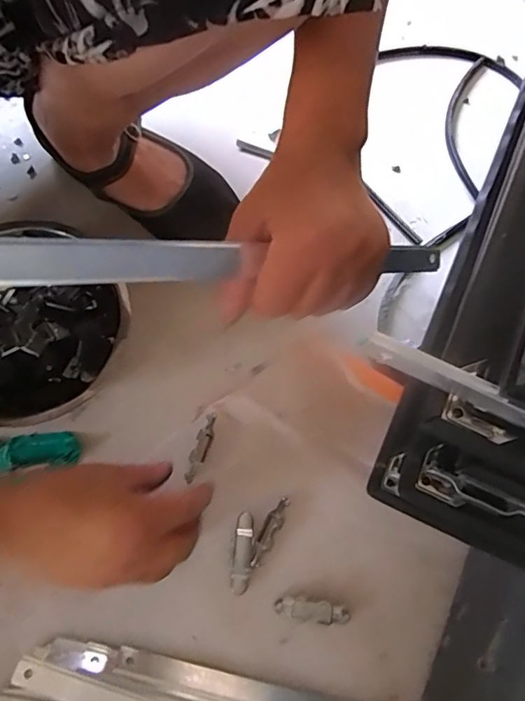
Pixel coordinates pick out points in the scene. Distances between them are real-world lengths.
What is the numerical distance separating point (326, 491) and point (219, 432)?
0.103 meters

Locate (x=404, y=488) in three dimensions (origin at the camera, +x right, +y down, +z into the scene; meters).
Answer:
(0.077, 0.074, 0.270)

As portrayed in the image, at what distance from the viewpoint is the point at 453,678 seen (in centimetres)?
35.2

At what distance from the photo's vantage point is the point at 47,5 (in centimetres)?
22.0

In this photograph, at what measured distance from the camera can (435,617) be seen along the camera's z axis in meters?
0.405

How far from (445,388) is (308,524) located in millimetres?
243

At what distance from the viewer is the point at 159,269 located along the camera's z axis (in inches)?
19.19

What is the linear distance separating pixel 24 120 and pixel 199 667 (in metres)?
0.583

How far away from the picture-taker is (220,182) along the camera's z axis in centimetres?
52.0

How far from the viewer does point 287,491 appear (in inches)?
16.66

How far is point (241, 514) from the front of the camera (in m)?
0.419

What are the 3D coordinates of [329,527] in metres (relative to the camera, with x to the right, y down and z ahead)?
(0.055, 0.146, 0.415)

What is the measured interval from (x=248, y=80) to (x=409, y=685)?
595 millimetres

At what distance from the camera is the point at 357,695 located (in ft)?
1.254

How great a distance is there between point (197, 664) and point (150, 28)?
1.331 ft

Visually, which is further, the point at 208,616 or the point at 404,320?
the point at 404,320

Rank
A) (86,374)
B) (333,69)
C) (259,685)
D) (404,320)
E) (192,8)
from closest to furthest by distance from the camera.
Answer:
(192,8) → (333,69) → (259,685) → (86,374) → (404,320)

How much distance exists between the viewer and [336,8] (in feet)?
0.574

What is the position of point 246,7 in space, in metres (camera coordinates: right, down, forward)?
(-0.006, -0.125, 0.184)

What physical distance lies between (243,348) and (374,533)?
0.652 ft

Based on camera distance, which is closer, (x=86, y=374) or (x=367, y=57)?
(x=367, y=57)

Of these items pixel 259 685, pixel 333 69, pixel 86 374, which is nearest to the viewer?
pixel 333 69

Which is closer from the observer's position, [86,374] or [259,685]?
[259,685]
